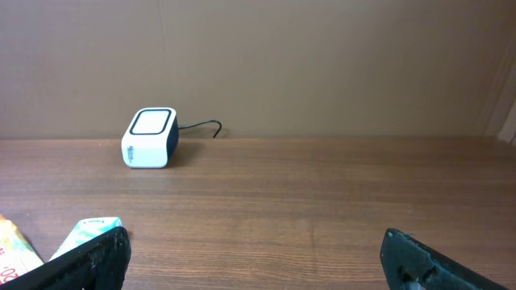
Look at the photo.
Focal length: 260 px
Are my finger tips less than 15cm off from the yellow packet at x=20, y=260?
Nope

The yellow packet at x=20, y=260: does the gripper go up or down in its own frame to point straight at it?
Down

